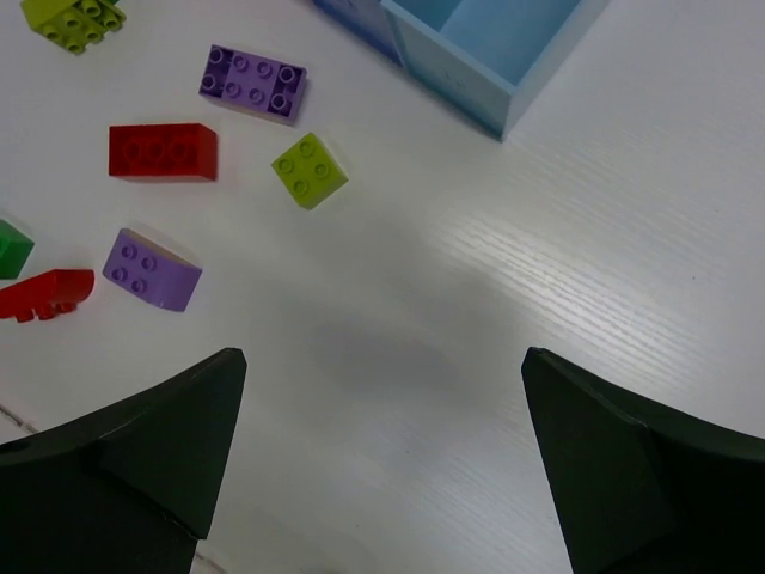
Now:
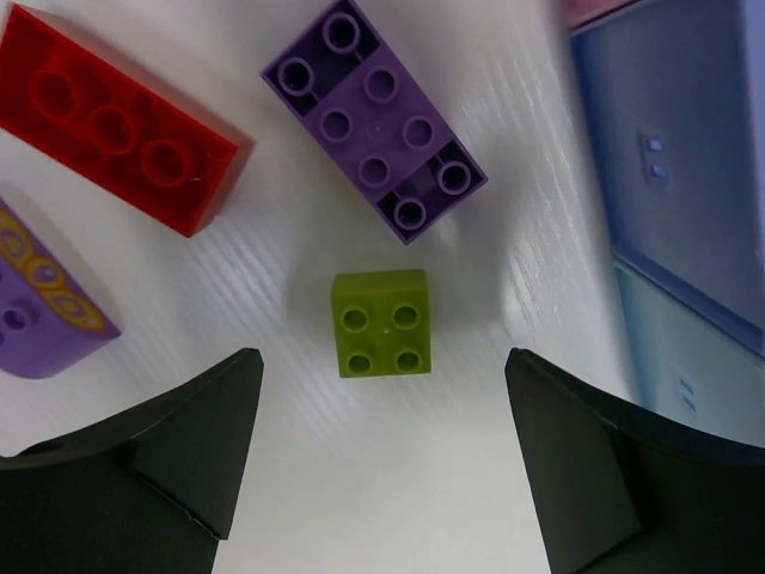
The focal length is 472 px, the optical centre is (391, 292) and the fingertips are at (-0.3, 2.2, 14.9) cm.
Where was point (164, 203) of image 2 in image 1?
[183, 166]
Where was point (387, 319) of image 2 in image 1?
[298, 155]
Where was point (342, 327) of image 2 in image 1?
[280, 171]
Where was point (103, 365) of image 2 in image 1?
[204, 294]
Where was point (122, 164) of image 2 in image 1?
[163, 162]
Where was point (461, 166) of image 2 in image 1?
[287, 68]
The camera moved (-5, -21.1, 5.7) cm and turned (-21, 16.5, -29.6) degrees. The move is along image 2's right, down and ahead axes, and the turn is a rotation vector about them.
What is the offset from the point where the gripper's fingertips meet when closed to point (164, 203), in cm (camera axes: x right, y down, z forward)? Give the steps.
In image 1: (183, 166)
Lens distortion: small
With the camera's turn undone = (183, 166) rotated by (21, -16.5, 29.6) degrees = (108, -282)
Shift in y = -282 − 203 = -485 px
Pixels from centre = -282 − 292 = -574 px
Depth = (focal length × move down − pixels from centre × move ahead) / shift = (472 × (-21.1) − (-574) × 5.7) / (-485) = (-9959.2 − (-3271.8)) / (-485) = -6687.4 / (-485) = 13.8 cm
Right of the camera = (x − centre x) × depth / focal length = (164 − 391) × 13.8 / 472 = -6.6 cm
Down from the camera = (y − centre y) × depth / focal length = (203 − 292) × 13.8 / 472 = -2.6 cm
Offset = (right, down, depth) − fingertips = (-6.6, -2.6, 13.8) − (-0.3, 2.2, 14.9) = (-6.3, -4.8, -1.1) cm
Between the fingers? no
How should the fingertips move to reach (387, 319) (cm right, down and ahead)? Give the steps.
In image 1: (298, 155)
Lens distortion: small
With the camera's turn undone = (298, 155) rotated by (21, -16.5, 29.6) degrees = (274, -167)
Shift in y = -167 − 319 = -486 px
Pixels from centre = -167 − 292 = -459 px
Depth = (focal length × move down − pixels from centre × move ahead) / shift = (472 × (-21.1) − (-459) × 5.7) / (-486) = (-9959.2 − (-2616.3)) / (-486) = -7342.9 / (-486) = 15.1 cm
Right of the camera = (x − centre x) × depth / focal length = (387 − 391) × 15.1 / 472 = -0.1 cm
Down from the camera = (y − centre y) × depth / focal length = (319 − 292) × 15.1 / 472 = 0.9 cm
Offset = (right, down, depth) − fingertips = (-0.1, 0.9, 15.1) − (-0.3, 2.2, 14.9) = (0.2, -1.3, 0.2) cm
Between the fingers? maybe
